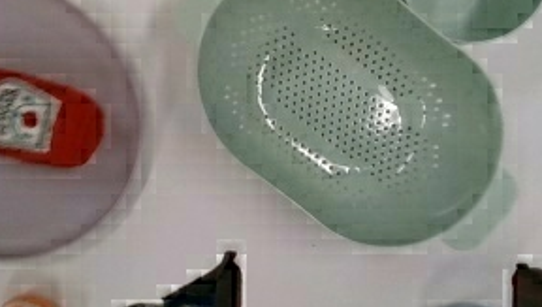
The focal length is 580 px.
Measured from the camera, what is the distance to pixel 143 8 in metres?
0.456

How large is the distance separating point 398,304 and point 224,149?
192 millimetres

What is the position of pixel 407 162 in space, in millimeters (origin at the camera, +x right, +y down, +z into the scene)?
(99, 7, 423)

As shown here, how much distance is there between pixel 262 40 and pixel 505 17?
0.171 meters

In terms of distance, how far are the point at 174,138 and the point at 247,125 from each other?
7.4cm

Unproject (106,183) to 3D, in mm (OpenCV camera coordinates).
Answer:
(-128, 23, 448)

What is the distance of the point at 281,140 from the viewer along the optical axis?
0.425 metres

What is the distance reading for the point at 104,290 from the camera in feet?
1.517

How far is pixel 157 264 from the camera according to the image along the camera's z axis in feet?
1.528

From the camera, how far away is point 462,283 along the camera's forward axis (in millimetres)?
481

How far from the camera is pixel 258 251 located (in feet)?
1.547

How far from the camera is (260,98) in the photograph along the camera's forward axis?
0.424 meters

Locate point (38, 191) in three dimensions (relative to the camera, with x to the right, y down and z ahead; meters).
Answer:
(-0.178, 0.029, 0.443)

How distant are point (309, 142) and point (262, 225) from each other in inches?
3.47

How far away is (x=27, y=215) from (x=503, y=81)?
392 millimetres

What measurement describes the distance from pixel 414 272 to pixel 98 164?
0.269 metres

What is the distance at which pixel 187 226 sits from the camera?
0.467 m

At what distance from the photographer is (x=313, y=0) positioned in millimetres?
406
